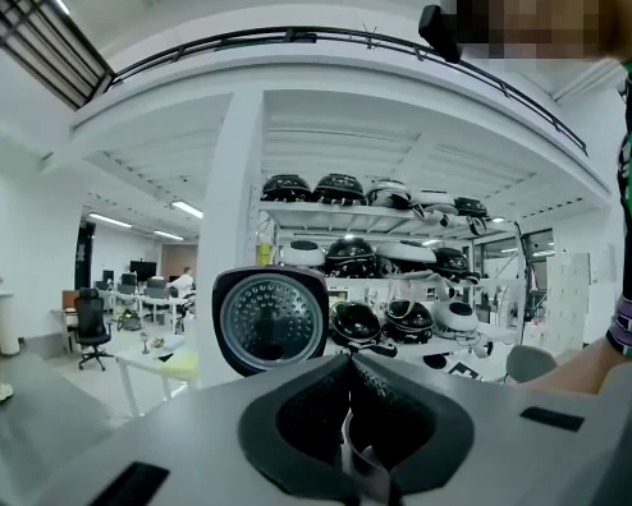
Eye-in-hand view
### The spot at pixel (294, 285) closer than 0.84 feet to the lens? Write 1 for yes and 0 for no.
0

### How much distance separates the camera from the spot at pixel (181, 159)? A rough figure will do. Don't use digits.
Eight feet

### Tell me the distance from the viewpoint to the spot at pixel (312, 87). A rough figure will do. Don't use digits.
Four feet

### At what distance from the camera does the spot at pixel (302, 141) appear? A rough figure will do. Don't use digits.
Seven feet

### distance from camera to the spot at pixel (494, 173)? A rough figure will do. Don't use digits.
Six feet

